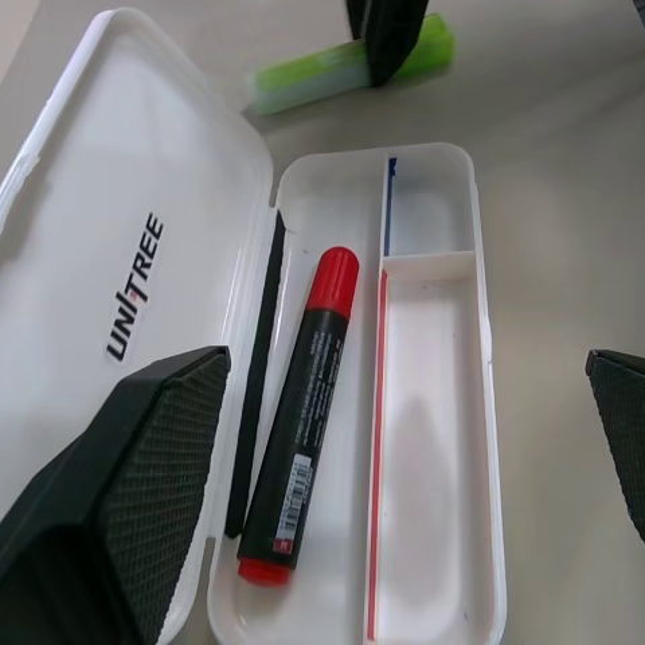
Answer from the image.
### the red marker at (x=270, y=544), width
1.7 centimetres

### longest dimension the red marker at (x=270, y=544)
11.9 centimetres

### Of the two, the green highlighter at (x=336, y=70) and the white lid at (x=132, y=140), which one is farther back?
The green highlighter

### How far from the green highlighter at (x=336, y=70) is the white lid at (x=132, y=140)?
14.2 centimetres

